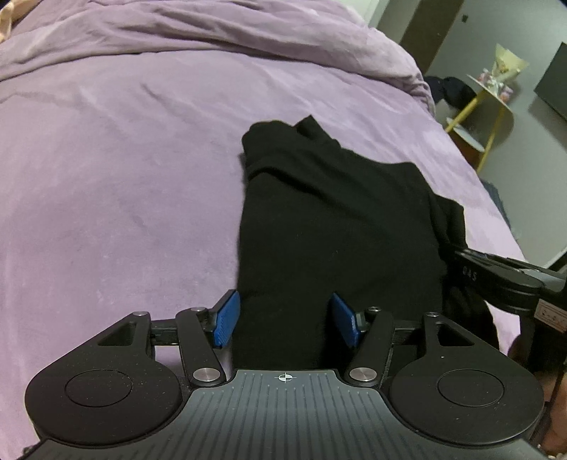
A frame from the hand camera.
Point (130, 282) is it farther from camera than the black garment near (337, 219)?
no
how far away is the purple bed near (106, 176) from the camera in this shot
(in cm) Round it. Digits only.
20
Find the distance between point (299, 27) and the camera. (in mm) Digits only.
497
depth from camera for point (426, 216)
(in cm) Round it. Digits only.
25
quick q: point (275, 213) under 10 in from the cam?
yes
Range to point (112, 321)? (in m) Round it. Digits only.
0.13
